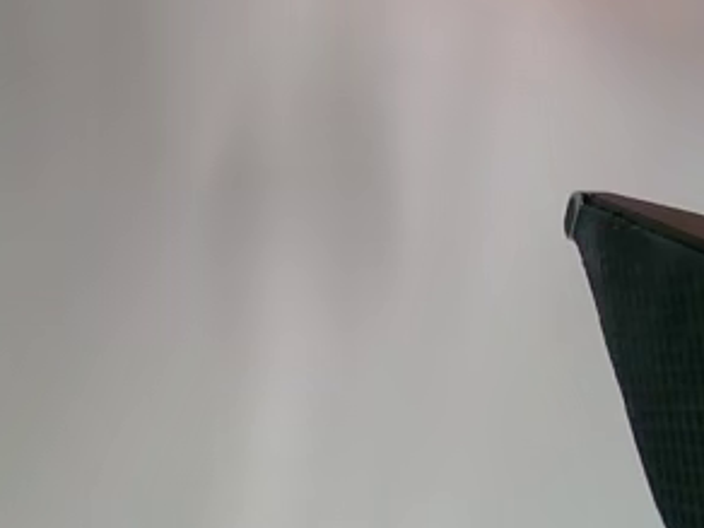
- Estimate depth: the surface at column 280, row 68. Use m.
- 0.184 m.
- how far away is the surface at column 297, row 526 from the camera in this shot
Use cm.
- 15.4 cm.
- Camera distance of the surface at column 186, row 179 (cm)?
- 17.1 cm.
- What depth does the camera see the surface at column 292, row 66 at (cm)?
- 18.4 cm.
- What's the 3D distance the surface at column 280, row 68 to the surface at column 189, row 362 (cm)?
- 6.1 cm.
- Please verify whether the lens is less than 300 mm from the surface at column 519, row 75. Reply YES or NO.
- YES.
